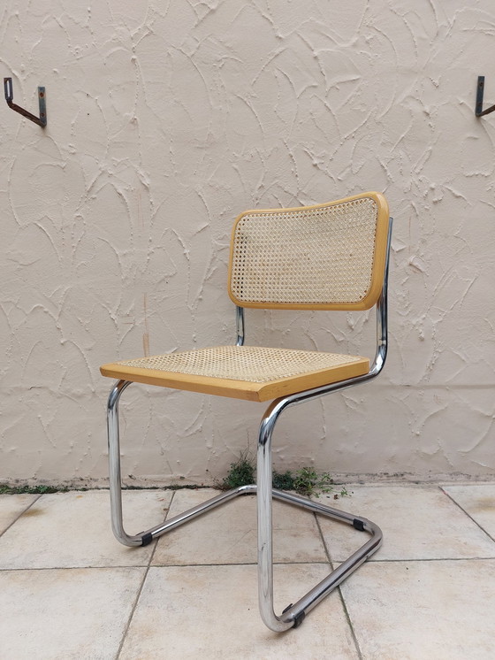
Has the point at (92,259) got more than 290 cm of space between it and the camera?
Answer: No
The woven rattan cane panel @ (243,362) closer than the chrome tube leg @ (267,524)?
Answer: No
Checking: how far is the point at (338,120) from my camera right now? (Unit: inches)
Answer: 76.6 in
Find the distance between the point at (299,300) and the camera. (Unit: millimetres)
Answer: 1752 mm
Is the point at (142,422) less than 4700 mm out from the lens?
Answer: Yes
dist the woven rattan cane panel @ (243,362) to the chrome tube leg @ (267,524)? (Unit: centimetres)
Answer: 39.6 cm
